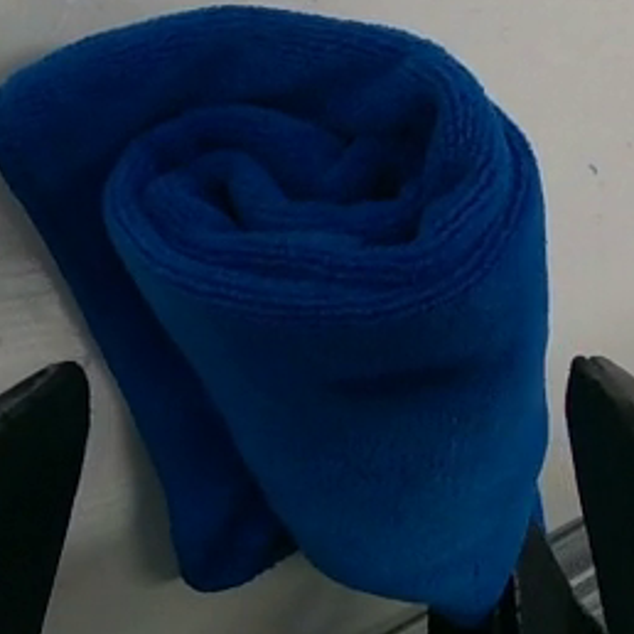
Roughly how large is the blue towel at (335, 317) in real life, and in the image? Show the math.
Physical span ≈ 14.0 cm
Edges: (195, 10), (472, 618)
Span in pixels = √((472 - 195)² + (618 - 10)²) = 668 px
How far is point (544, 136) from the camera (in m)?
0.30
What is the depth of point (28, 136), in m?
0.18
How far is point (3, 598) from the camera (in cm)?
10.9
